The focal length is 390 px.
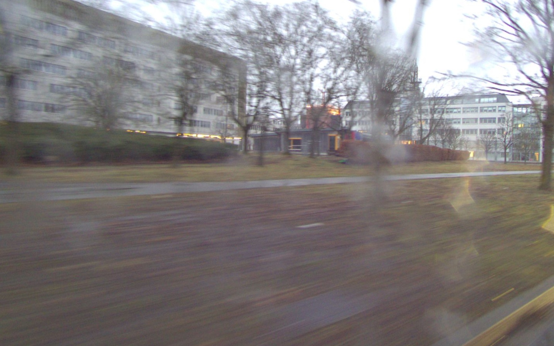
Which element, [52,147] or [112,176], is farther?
[52,147]

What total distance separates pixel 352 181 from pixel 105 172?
985 cm

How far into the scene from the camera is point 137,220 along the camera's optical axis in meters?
6.80

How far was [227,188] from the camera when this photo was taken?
11269 millimetres

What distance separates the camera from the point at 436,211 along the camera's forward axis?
8280 millimetres

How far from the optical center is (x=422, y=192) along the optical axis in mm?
11692

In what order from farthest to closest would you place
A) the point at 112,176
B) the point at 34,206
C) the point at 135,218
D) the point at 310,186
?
1. the point at 112,176
2. the point at 310,186
3. the point at 34,206
4. the point at 135,218

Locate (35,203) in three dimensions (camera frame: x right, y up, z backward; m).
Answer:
(-4.71, -0.57, -7.98)

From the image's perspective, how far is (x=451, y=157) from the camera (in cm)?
6164

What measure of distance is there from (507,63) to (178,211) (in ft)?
50.9

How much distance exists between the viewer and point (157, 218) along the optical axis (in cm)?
706

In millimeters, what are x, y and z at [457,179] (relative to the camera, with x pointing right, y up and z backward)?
(8162, -313, -16882)

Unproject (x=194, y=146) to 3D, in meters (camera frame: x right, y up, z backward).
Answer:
(-6.04, 1.95, -29.13)

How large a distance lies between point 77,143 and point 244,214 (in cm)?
1860

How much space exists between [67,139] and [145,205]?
17.4 metres

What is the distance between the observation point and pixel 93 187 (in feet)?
35.6

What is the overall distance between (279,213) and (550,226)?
5.07 metres

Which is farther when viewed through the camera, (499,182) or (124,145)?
(124,145)

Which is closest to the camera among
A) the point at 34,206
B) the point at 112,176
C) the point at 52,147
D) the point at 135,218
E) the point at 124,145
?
the point at 135,218

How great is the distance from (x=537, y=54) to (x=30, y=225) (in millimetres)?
14582

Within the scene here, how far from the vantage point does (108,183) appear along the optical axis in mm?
12558

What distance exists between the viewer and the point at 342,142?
2976 centimetres

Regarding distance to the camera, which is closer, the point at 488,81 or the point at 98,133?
the point at 488,81
